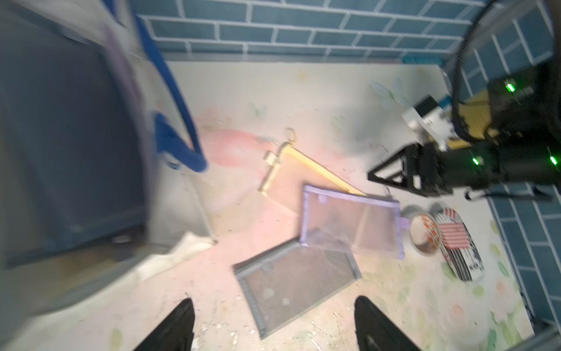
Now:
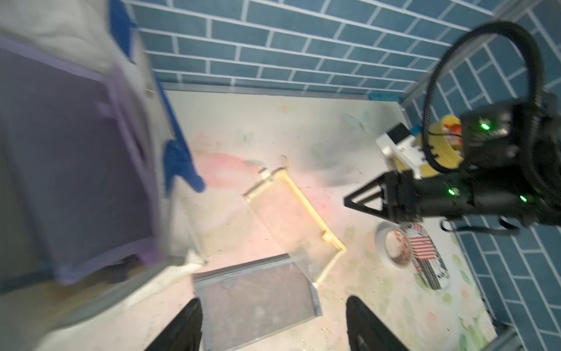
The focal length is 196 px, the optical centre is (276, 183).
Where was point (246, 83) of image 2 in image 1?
[260, 49]
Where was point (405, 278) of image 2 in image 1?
[430, 266]
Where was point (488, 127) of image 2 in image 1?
moved
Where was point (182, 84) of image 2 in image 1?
[191, 54]
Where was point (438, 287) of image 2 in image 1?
[469, 278]
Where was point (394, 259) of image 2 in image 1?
[418, 246]
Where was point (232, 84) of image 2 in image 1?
[245, 51]
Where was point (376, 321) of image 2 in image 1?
on the gripper
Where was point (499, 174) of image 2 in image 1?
moved
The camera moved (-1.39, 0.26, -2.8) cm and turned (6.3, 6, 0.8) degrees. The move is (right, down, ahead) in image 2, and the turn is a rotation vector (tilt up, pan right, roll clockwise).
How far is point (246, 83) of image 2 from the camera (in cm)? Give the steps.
Match in image 1: (260, 49)
Lens distortion: small, but non-square pixels can throw off triangulation
Depth by eye ≈ 50.5 cm
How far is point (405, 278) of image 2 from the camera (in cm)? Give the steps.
Match in image 1: (430, 266)
Lens distortion: small, but non-square pixels can throw off triangulation
Depth by eye ≈ 48.6 cm
